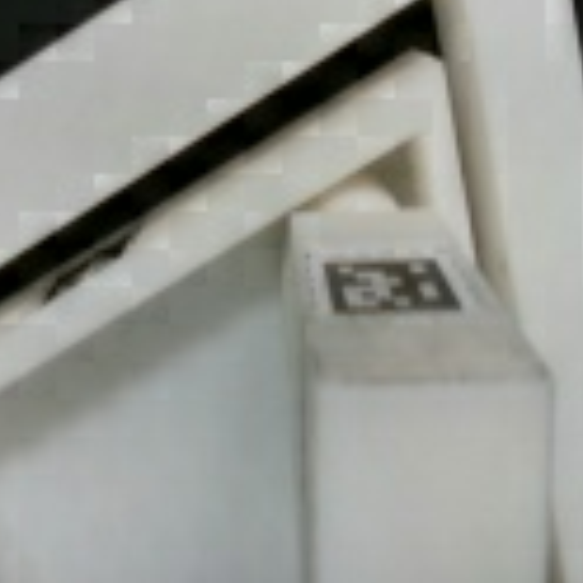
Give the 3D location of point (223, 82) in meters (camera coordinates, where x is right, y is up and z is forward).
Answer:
(-0.013, 0.023, 0.143)

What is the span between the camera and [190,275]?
17.5 centimetres

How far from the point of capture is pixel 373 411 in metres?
0.093

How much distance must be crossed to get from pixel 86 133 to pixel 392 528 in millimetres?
79

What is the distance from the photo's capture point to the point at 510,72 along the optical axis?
0.477 feet

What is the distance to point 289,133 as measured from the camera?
5.87 inches

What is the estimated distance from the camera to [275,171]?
0.147 metres

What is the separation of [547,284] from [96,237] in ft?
0.319

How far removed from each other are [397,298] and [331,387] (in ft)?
0.082

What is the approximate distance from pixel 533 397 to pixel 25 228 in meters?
0.098

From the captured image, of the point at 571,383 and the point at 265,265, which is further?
the point at 265,265

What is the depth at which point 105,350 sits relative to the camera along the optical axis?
17.6 cm

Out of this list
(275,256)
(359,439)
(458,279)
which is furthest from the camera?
(275,256)

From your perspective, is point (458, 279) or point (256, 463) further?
point (256, 463)

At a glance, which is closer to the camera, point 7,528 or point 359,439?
point 359,439

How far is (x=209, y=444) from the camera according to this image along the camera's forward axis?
0.181 meters

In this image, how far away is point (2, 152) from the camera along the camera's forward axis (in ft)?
0.468

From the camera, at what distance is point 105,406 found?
17.8 cm

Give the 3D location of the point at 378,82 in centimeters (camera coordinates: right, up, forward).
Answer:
(1.7, 2.3, 14.6)

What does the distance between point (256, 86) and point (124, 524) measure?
7.6 centimetres

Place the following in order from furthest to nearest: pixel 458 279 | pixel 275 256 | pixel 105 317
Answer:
pixel 275 256
pixel 105 317
pixel 458 279

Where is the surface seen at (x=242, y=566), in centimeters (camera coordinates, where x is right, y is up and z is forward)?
(-1.2, -3.8, 18.6)

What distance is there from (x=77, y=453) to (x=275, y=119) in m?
0.067
